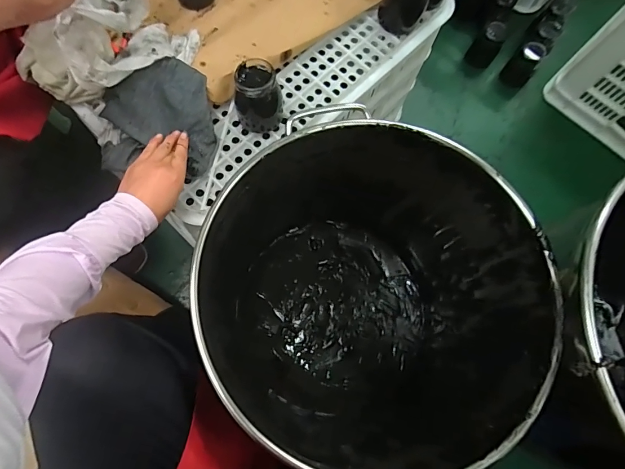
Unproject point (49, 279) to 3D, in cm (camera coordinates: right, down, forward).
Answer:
(-25.7, 4.4, 35.8)

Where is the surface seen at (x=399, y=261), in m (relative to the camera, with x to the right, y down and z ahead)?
(0.180, 0.058, 0.833)

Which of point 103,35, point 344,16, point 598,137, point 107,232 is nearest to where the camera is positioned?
point 107,232

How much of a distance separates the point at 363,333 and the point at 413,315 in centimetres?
11.3

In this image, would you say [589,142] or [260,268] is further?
[589,142]

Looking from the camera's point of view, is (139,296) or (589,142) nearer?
(139,296)

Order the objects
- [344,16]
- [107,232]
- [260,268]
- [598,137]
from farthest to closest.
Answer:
[598,137]
[260,268]
[344,16]
[107,232]

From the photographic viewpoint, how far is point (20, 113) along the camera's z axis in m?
0.570

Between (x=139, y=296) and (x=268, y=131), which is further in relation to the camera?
(x=139, y=296)

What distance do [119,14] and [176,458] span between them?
49.4 centimetres

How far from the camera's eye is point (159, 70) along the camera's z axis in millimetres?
533

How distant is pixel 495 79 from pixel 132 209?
3.080 feet

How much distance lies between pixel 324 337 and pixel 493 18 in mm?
866

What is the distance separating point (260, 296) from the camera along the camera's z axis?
0.784 m

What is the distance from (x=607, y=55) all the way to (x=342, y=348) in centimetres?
82.3

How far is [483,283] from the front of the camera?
0.590 metres

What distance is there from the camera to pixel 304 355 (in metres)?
0.762

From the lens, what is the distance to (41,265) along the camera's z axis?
0.357 meters

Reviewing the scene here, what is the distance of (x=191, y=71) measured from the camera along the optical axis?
0.547 metres

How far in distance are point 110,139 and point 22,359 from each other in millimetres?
339

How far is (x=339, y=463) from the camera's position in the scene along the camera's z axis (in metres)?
0.432

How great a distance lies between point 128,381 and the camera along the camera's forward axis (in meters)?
0.371

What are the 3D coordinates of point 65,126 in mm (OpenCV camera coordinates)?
(-596, -260, 889)
